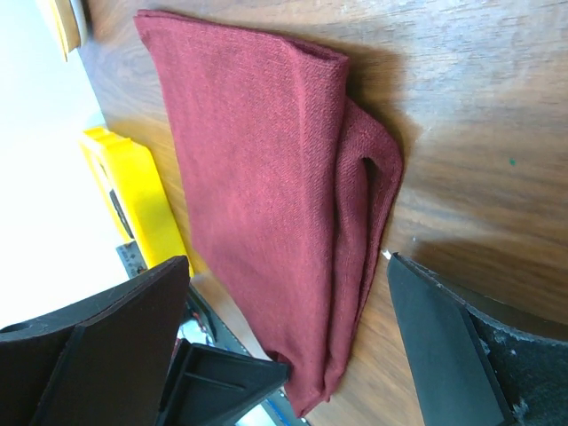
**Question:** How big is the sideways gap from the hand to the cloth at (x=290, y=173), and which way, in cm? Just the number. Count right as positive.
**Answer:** +0.1

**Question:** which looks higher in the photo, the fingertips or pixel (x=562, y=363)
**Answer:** The fingertips.

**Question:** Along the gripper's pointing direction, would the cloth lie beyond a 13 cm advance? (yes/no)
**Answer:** No.

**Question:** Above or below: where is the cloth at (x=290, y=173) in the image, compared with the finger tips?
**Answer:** Above.

